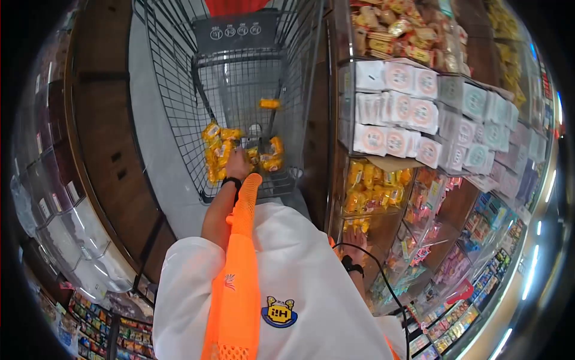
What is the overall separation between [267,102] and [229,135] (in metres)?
0.20

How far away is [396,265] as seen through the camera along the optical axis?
71.6cm

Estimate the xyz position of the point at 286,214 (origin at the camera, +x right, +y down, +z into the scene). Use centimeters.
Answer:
(-1.1, 10.3, 54.1)

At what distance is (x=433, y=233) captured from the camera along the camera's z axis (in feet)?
2.18

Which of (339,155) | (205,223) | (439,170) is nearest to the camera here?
(205,223)

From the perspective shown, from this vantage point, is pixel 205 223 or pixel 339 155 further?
pixel 339 155

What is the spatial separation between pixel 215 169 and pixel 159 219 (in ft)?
2.93

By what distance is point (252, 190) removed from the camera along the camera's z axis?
1.618ft

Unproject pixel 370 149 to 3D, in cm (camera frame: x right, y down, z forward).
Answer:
(24.4, -9.0, 51.5)

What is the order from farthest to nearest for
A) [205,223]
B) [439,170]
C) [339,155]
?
[339,155], [439,170], [205,223]

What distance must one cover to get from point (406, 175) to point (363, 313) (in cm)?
52.5

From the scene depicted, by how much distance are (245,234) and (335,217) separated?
2.051 feet

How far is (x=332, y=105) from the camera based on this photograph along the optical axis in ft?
2.19

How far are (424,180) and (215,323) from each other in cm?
71.3

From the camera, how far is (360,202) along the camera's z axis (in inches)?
24.35

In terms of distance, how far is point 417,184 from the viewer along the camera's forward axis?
60.3 cm

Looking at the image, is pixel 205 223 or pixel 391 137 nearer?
pixel 205 223

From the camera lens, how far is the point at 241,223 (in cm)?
33.4

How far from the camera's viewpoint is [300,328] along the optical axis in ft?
0.58

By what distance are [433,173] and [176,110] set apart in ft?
2.84

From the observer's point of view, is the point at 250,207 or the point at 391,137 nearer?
the point at 250,207

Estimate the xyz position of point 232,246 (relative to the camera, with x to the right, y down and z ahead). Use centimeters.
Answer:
(-9.2, 10.7, 26.9)

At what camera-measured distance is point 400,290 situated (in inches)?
32.37
